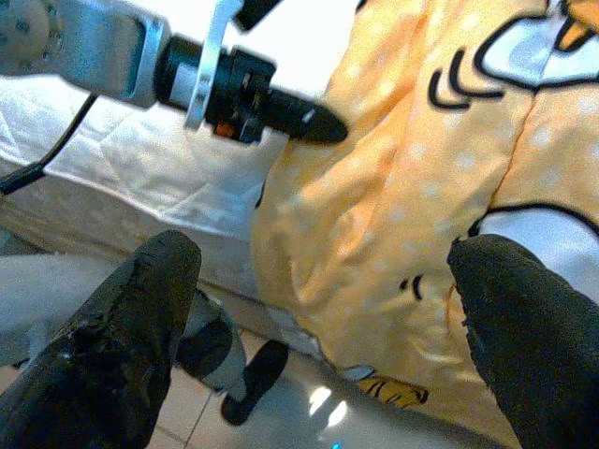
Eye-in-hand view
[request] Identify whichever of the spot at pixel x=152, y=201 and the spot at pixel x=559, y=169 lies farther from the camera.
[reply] spot at pixel x=152, y=201
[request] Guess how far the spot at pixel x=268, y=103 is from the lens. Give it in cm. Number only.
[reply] 25.6
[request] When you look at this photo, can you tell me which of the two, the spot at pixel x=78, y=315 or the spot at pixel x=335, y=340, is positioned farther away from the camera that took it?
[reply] spot at pixel x=335, y=340
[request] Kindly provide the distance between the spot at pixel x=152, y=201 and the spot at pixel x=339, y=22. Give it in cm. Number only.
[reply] 27.8
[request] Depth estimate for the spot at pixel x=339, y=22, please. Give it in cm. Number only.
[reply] 37.5
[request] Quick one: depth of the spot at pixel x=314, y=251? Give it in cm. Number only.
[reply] 33.0
